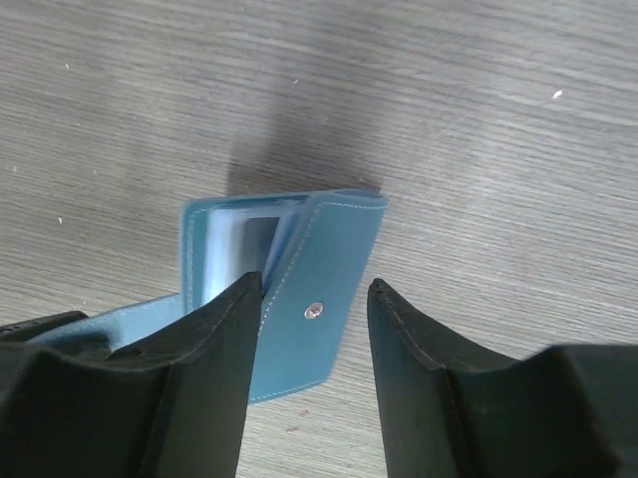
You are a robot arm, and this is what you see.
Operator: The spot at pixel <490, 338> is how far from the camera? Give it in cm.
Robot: about 21.0 centimetres
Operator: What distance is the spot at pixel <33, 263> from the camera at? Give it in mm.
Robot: about 216 millimetres
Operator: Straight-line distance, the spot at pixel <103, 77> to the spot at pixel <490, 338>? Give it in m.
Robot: about 0.233 metres
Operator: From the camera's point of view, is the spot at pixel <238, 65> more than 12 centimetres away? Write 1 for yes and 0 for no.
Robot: 1
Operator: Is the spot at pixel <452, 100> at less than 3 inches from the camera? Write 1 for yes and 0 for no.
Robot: 0
